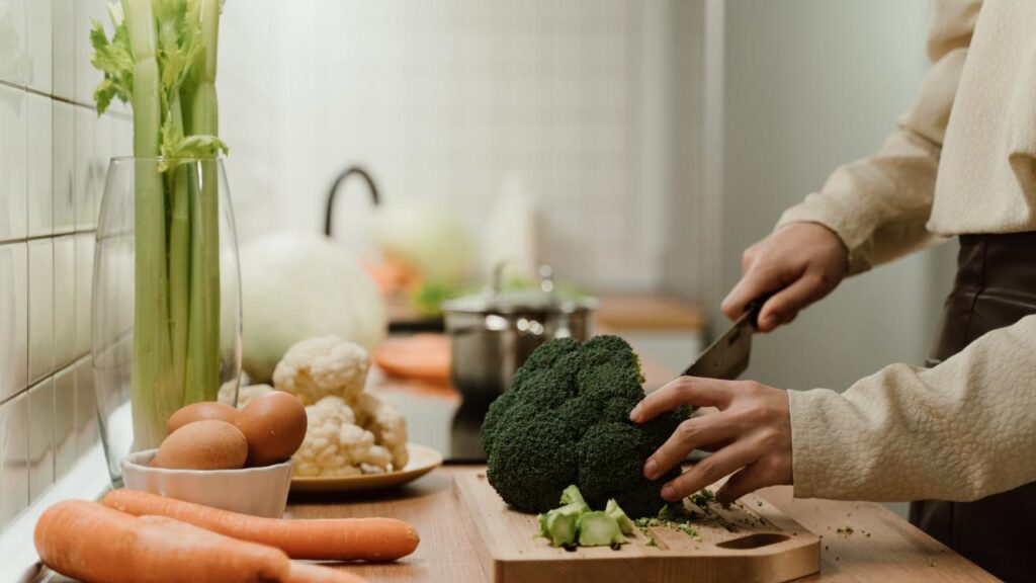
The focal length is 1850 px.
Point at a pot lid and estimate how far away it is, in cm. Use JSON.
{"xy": [520, 300], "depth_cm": 202.9}
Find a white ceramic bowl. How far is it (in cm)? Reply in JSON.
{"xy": [213, 485], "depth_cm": 128.8}
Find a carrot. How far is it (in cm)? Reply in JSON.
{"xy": [282, 530], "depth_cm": 127.1}
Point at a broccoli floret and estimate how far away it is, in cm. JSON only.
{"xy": [575, 429], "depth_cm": 139.9}
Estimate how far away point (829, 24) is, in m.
2.717
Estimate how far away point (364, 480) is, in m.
1.506
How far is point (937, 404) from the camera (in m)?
1.357
